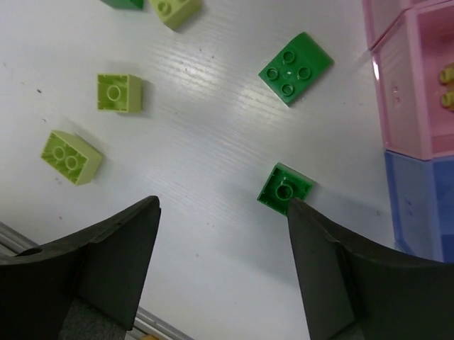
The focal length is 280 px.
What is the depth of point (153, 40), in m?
0.241
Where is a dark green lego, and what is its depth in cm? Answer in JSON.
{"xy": [301, 61], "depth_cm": 19.7}
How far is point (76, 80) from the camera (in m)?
0.266
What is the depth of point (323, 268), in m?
0.091
